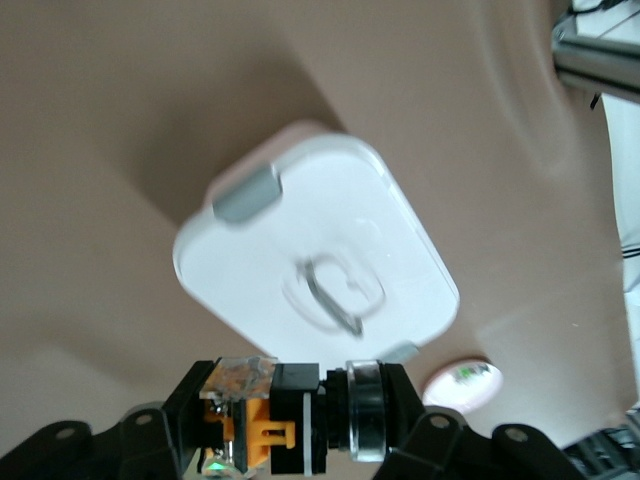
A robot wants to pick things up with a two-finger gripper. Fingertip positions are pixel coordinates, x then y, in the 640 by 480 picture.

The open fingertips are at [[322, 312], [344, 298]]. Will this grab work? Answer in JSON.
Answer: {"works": true}

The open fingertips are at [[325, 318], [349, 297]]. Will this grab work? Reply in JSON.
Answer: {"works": true}

